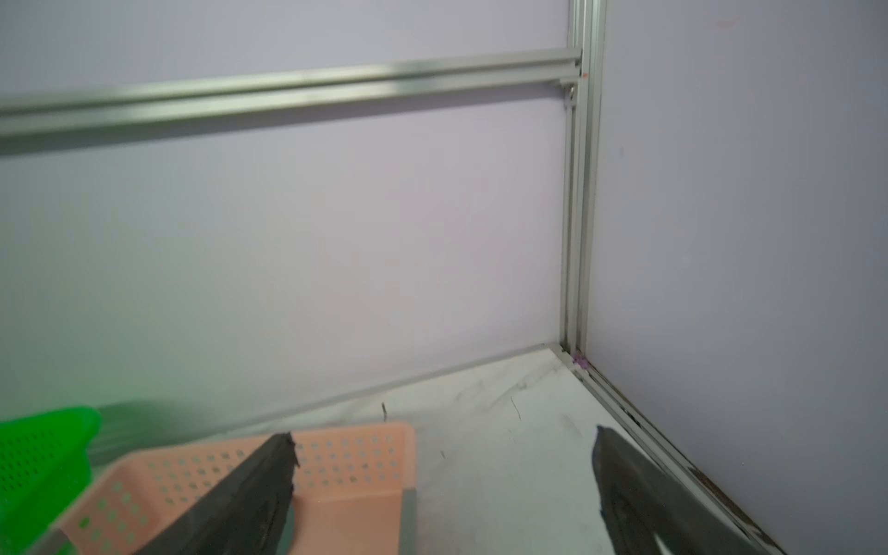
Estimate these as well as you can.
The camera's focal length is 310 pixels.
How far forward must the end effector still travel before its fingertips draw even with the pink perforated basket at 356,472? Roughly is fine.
About 13cm, forward only.
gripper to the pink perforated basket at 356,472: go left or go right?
Should be left.
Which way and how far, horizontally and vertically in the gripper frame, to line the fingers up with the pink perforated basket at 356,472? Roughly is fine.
The gripper should go 8cm left and 23cm down.
